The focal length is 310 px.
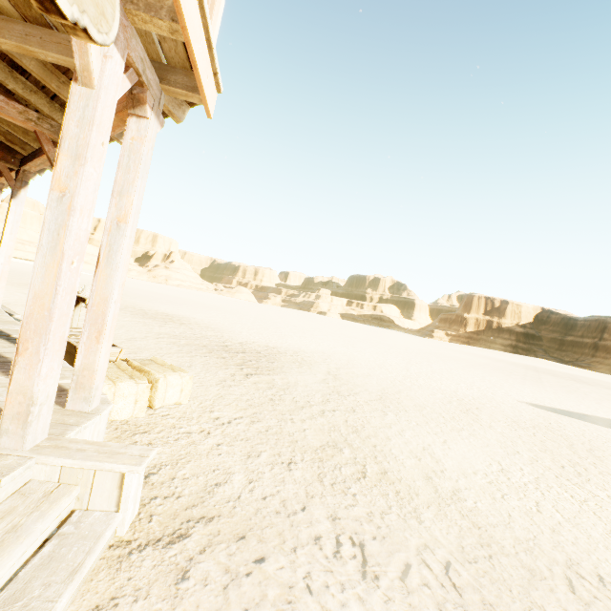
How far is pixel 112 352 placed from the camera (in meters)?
4.45

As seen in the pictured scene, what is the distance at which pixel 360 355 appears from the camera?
14.1 meters

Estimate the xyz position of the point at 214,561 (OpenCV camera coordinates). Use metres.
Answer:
(-0.55, 1.54, 1.84)

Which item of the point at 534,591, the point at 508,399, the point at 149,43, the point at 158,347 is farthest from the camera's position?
the point at 508,399

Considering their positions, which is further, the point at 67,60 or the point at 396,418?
the point at 396,418

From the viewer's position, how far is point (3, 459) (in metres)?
1.73

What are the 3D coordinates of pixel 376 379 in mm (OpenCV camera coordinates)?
(2073, 2157, 8906)

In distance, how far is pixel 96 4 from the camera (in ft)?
4.37

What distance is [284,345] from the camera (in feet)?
40.8

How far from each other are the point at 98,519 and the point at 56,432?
0.69m

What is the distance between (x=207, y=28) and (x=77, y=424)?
3.00 m

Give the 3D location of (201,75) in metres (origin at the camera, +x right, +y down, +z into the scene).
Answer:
(-0.78, -1.72, 2.29)

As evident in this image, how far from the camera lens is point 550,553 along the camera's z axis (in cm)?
255

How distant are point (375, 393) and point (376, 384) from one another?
1.17 meters

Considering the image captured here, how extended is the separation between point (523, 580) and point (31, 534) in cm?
309

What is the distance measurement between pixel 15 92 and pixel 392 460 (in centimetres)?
611

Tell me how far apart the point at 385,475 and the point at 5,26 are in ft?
17.2

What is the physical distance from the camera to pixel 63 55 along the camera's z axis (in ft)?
8.08

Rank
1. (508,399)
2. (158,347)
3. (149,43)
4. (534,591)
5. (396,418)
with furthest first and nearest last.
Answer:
(508,399), (158,347), (396,418), (149,43), (534,591)

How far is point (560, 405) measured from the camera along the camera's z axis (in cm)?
1108

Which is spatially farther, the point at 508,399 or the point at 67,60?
the point at 508,399

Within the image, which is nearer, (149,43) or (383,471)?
(149,43)

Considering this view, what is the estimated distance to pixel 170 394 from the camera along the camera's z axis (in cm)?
392
